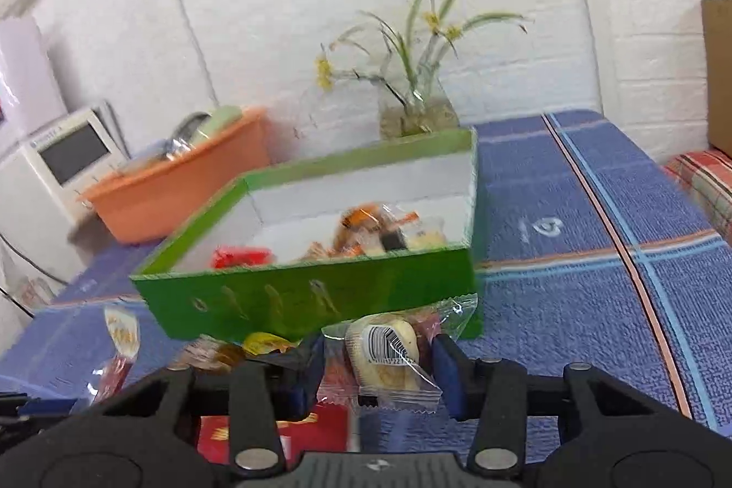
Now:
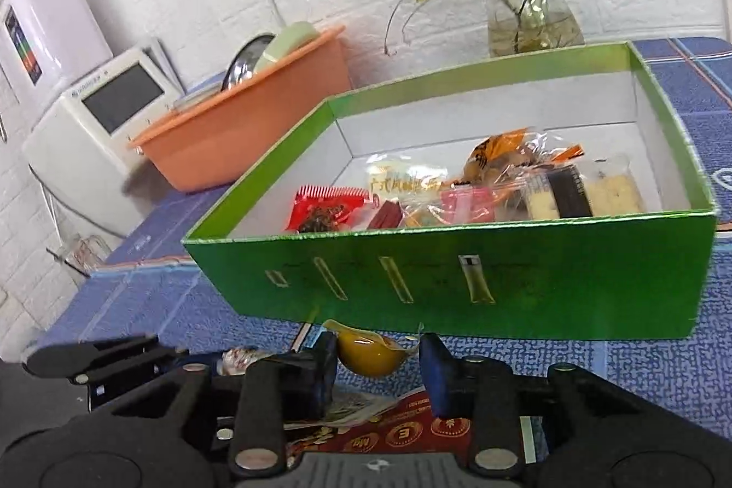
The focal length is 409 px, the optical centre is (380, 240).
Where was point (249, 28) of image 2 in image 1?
[187, 100]
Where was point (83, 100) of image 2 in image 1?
[40, 152]
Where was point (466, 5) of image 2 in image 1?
[363, 95]
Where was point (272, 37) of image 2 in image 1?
[206, 116]
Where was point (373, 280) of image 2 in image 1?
[260, 302]
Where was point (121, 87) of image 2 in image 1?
[73, 143]
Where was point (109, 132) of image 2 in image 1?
[60, 184]
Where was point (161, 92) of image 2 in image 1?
[107, 152]
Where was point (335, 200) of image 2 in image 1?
[244, 256]
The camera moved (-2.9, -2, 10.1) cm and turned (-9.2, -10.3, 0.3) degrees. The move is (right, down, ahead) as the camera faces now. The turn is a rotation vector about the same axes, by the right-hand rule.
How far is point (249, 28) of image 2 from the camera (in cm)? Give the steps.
In image 1: (187, 100)
Lens distortion: too large to triangulate
Depth ~ 61.4 cm
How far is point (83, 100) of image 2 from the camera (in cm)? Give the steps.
In image 1: (40, 152)
Lens distortion: too large to triangulate
Depth ~ 56.4 cm
